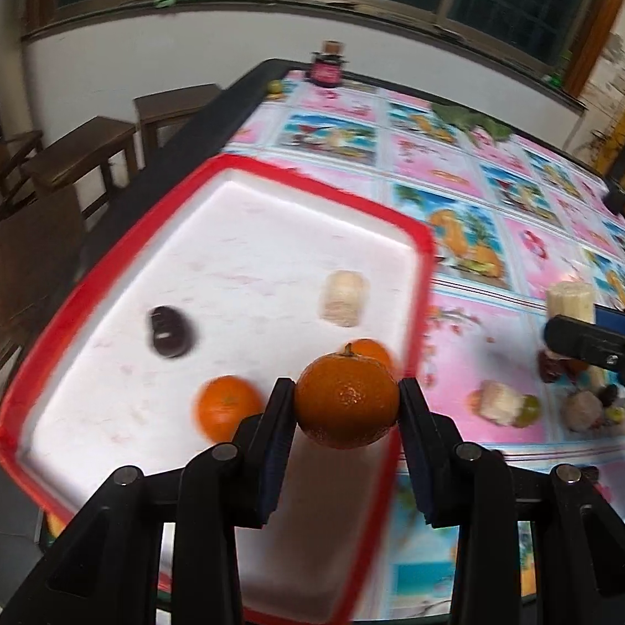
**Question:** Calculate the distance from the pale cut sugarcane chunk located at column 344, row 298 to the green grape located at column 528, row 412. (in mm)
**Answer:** 151 mm.

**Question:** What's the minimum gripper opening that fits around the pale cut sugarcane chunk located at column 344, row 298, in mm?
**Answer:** 29 mm.

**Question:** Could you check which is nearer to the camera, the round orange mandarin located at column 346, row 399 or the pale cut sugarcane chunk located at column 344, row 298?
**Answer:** The round orange mandarin.

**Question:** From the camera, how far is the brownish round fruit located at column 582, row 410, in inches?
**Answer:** 8 in.

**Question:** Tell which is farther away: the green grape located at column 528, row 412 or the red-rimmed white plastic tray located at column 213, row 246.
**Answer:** The red-rimmed white plastic tray.

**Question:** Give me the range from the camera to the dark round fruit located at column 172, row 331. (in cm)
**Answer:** 17 cm.

